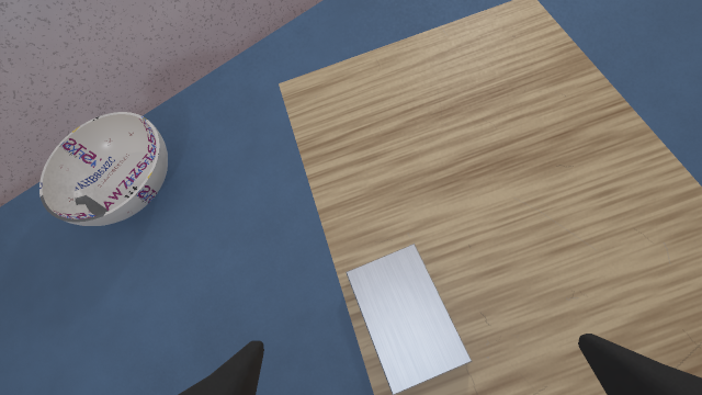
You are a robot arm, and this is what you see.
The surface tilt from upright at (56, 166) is 8°.
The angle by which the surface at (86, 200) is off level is 42°.
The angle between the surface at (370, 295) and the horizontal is 0°.
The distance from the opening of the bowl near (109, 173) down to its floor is 3.4 cm.
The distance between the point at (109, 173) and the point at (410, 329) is 30.4 cm.
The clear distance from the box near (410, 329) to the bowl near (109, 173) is 17.2 cm.
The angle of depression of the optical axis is 63°.
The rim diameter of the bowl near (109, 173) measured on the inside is 10.1 cm.
